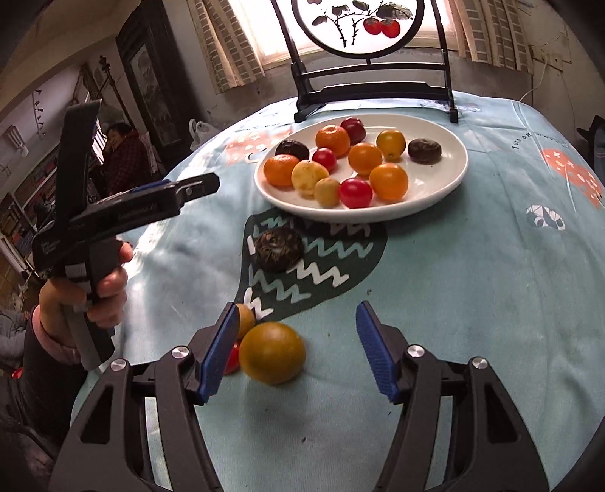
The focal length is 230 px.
Width of the dark wrinkled fruit at [279, 249] please. 4.1 centimeters.
If you measured straight from the person at [125, 151] to the dark wrinkled fruit at [279, 249] with a ruler, what would you get? 197.4 centimeters.
How far does the large orange-yellow fruit at [271, 352] lie from the point of view of this shot? 11.9 centimeters.
